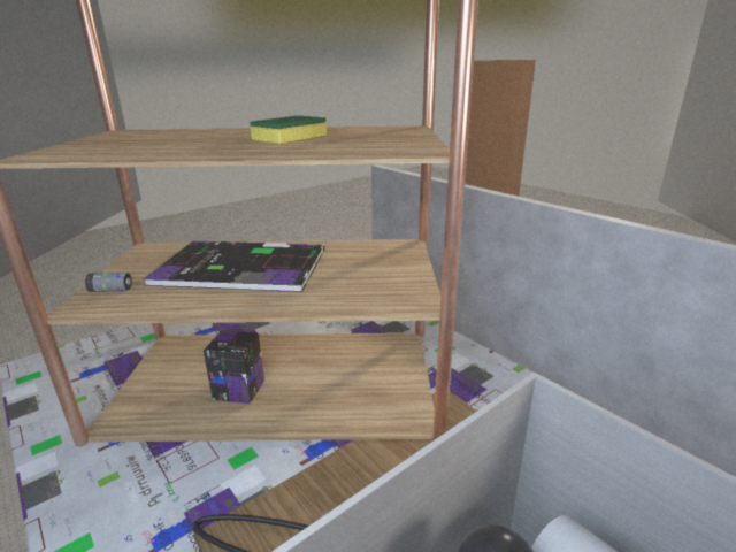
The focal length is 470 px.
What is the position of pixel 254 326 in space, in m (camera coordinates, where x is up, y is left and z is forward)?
(-0.099, 0.225, 0.927)

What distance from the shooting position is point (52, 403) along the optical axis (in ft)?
2.371

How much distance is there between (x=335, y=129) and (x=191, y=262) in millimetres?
292

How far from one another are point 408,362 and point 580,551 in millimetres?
476

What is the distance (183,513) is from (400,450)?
274 millimetres

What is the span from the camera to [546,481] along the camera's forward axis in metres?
0.429

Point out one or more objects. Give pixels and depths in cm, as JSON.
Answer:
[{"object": "battery", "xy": [108, 282], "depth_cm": 61.7}, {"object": "book", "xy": [239, 266], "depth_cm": 68.1}, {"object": "box", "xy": [235, 366], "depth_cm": 67.6}, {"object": "sponge", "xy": [288, 129], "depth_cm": 57.8}]

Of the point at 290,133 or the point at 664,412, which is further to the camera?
the point at 664,412

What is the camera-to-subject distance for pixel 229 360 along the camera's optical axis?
2.209 ft

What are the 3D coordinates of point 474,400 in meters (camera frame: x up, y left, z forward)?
(-0.191, -0.163, 0.715)

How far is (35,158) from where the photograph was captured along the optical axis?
512 millimetres

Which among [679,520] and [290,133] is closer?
[679,520]

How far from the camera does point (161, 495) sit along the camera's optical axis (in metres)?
0.566

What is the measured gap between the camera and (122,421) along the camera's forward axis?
0.672m

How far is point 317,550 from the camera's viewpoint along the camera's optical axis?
283 millimetres

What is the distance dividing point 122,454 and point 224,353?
18.3 centimetres

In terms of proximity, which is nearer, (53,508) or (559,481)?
(559,481)

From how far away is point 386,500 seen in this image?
31.5 cm
